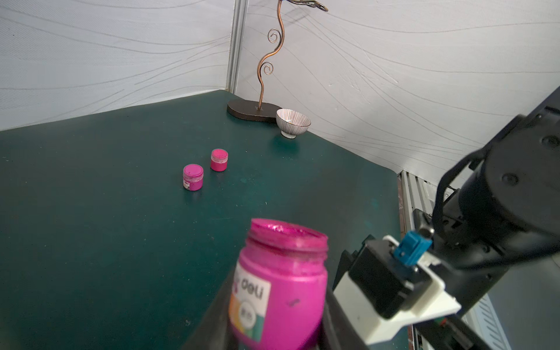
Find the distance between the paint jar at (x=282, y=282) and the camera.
2.3 inches

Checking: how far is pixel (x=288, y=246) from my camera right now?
2.4 inches

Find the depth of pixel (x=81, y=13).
14.5 inches

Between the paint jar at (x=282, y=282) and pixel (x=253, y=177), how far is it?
14.7 inches

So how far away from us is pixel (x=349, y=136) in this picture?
27.6 inches

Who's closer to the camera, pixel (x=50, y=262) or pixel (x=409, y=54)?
pixel (x=50, y=262)

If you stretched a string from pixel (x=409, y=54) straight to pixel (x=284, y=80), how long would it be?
15.1 inches

